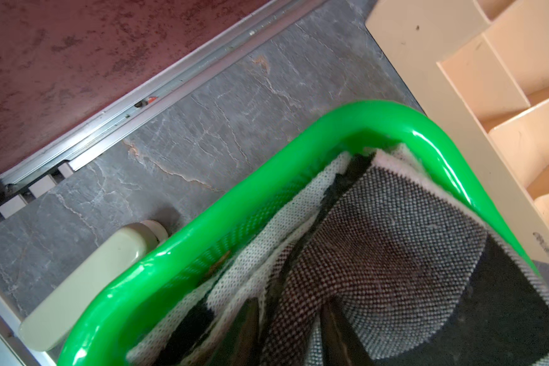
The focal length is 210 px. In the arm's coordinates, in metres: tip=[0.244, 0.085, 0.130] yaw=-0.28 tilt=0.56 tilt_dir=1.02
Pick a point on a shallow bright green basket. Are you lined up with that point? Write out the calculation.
Shallow bright green basket: at (366, 125)
Going straight down, the gripper lands at: (290, 307)
Offset right in the picture ≈ 0.053 m
Offset up in the picture ≈ 0.089 m
Picture right, in the arm's axes = (cos(yaw), sin(yaw)) = (cos(-0.28), sin(-0.28)) = (0.961, -0.276)
Picture up, in the arm's axes = (-sin(yaw), cos(yaw)) = (0.276, 0.961)
Move = offset right × picture right + offset up × picture up = 0.053 × (0.961, -0.276) + 0.089 × (0.276, 0.961) = (0.075, 0.071) m
Goal = tip + move = (0.244, 0.085) + (0.075, 0.071) = (0.319, 0.156) m
Distance to move = √(0.075² + 0.071²) = 0.103 m
Lined up (within 0.02 m)? 0.103 ≥ 0.02, so no
